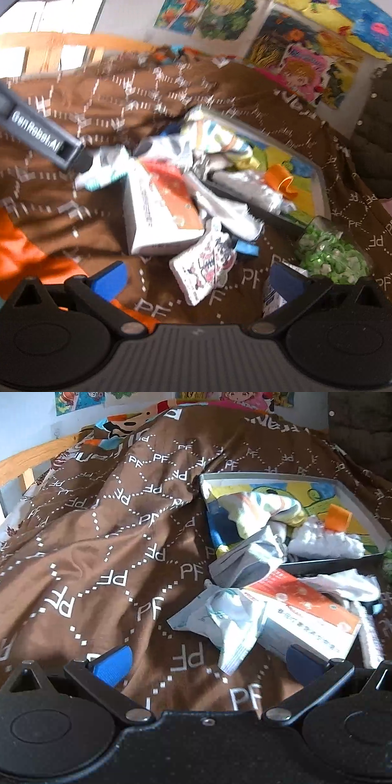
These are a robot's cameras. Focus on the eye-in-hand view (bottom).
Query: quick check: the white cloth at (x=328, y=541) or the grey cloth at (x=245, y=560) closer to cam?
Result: The nearer one is the grey cloth.
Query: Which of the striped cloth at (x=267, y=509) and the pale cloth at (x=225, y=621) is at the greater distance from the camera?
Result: The striped cloth sits farther back.
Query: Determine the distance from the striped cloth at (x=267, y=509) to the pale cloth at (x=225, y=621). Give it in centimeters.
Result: It comes to 22.7 cm.
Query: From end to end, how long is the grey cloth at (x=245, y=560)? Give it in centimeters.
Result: I'd say 9.2 cm.
